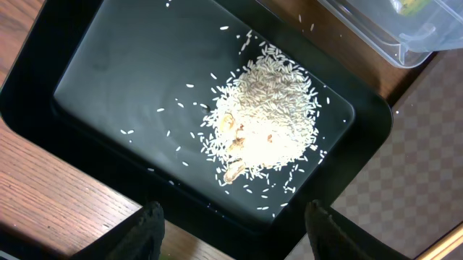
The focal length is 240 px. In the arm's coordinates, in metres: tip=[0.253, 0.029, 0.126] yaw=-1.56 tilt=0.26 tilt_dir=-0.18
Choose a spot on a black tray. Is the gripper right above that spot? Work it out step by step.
Black tray: pixel (124, 65)
Spot straight below the gripper: (225, 138)
Offset right in the picture ≈ -0.091 m
Offset up in the picture ≈ 0.067 m
Picture right, in the arm's axes = (cos(yaw), sin(yaw)) = (cos(-1.56), sin(-1.56)) = (0.011, -1.000)
Picture up, in the arm's axes = (-sin(yaw), cos(yaw)) = (1.000, 0.011)
Move = offset right * picture right + offset up * picture up = -0.091 * (0.011, -1.000) + 0.067 * (1.000, 0.011) = (0.066, 0.092) m
New position = tip + move = (0.253, 0.029) + (0.066, 0.092) = (0.319, 0.121) m
Distance to move = sqrt(0.066^2 + 0.092^2) = 0.113 m
Lined up (within 0.02 m)? 0.113 >= 0.02, so no
